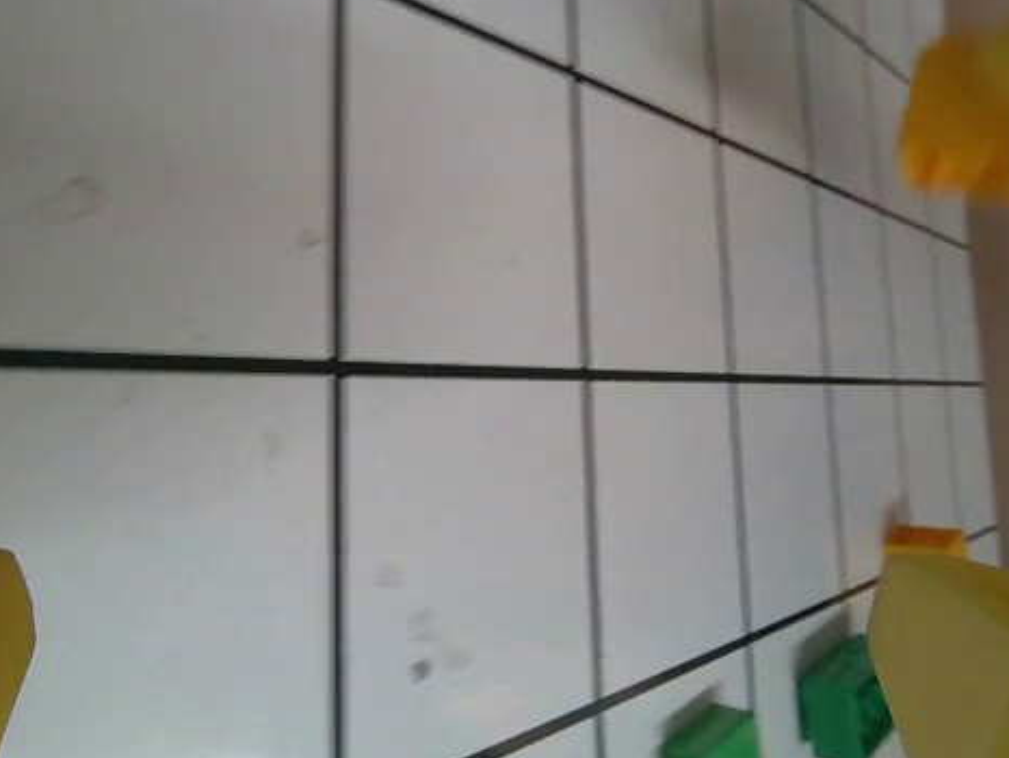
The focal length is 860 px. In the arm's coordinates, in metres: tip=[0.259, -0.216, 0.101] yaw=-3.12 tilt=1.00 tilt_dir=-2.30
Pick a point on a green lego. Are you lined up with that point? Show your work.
Green lego: pixel (713, 754)
Going straight down, the gripper lands at: (81, 535)
Offset right in the picture ≈ 0.205 m
Offset up in the picture ≈ -0.080 m
Picture right, in the arm's axes = (cos(yaw), sin(yaw)) = (cos(-3.12), sin(-3.12)) = (-1.000, -0.022)
Picture up, in the arm's axes = (-sin(yaw), cos(yaw)) = (0.022, -1.000)
Move = offset right × picture right + offset up × picture up = 0.205 × (-1.000, -0.022) + (-0.080) × (0.022, -1.000) = (-0.207, 0.075) m
Target = tip + move = (0.259, -0.216) + (-0.207, 0.075) = (0.052, -0.141) m
Distance to move = √((-0.207)² + 0.075²) = 0.220 m
Lined up (within 0.02 m)? 0.220 ≥ 0.02, so no
